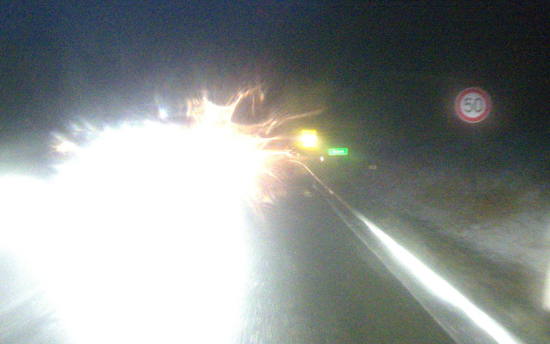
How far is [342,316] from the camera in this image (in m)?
9.19

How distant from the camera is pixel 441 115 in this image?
17.2 metres

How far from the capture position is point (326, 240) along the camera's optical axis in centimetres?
1702

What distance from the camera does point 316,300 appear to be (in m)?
10.2

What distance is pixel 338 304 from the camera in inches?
401

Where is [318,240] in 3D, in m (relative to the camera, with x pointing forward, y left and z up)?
(17.52, -0.77, -1.19)

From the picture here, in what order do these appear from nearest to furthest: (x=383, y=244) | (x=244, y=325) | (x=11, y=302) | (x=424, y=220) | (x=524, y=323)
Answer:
1. (x=524, y=323)
2. (x=244, y=325)
3. (x=11, y=302)
4. (x=383, y=244)
5. (x=424, y=220)

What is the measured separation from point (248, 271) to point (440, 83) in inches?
239

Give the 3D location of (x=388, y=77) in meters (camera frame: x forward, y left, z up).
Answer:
(17.17, -1.94, 1.61)

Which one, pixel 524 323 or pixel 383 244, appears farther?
pixel 383 244

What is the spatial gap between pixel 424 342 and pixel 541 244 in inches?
64.9

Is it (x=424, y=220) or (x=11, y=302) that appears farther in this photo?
(x=424, y=220)

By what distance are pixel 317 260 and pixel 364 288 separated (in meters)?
3.04

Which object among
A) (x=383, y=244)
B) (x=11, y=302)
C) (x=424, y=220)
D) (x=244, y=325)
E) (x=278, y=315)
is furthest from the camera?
(x=424, y=220)

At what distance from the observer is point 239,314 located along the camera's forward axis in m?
9.28

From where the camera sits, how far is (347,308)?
9.91 metres

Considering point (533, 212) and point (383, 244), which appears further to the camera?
point (383, 244)

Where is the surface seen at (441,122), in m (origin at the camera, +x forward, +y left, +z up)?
(17.22, -2.87, 0.85)

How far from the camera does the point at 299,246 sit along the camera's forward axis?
634 inches

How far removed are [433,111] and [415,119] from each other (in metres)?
0.33

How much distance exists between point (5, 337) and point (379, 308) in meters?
3.66

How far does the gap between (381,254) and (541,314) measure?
20.2 ft

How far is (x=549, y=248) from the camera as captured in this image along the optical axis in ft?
29.4
